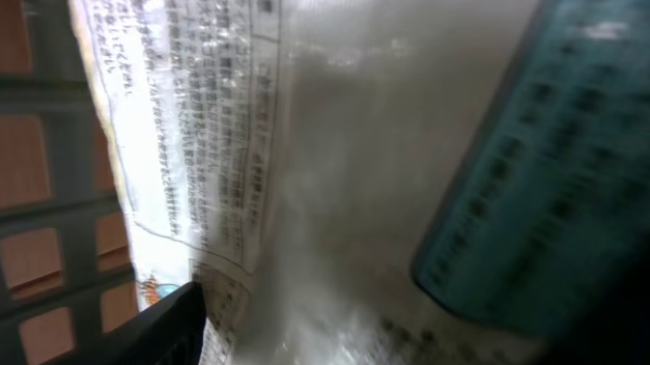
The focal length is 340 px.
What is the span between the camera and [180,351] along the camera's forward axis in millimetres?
82

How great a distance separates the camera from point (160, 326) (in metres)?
0.072

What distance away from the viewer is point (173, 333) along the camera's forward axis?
7.8 centimetres

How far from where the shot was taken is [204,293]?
0.306 feet

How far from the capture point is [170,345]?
0.077 meters
